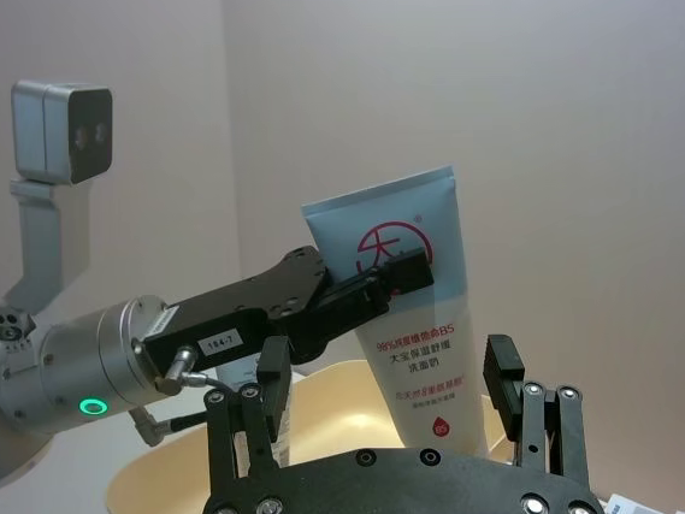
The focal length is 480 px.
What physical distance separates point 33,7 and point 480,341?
682 millimetres

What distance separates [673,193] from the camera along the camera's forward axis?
38.1 centimetres

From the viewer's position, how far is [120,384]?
23.4cm

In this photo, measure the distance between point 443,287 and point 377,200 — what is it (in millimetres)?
54

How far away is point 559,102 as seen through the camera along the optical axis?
43.2 centimetres

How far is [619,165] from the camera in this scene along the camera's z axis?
0.405 m

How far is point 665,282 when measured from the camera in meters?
0.396

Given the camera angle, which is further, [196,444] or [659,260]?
[196,444]

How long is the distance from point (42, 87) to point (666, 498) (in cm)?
56.4

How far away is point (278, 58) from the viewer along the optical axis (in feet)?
2.283

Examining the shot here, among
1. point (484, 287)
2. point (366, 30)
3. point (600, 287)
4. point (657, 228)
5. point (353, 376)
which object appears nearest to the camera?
point (657, 228)

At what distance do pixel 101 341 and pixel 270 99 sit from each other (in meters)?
0.568

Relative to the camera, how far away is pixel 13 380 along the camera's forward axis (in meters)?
0.235

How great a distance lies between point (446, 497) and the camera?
106mm

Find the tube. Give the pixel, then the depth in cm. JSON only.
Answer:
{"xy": [412, 317], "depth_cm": 23.5}

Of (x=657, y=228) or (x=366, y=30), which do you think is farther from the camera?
(x=366, y=30)

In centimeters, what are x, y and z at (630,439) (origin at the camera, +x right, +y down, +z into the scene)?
(27.5, 17.5, 43.8)

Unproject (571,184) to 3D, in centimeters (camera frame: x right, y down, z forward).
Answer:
(21.6, -6.8, 43.8)
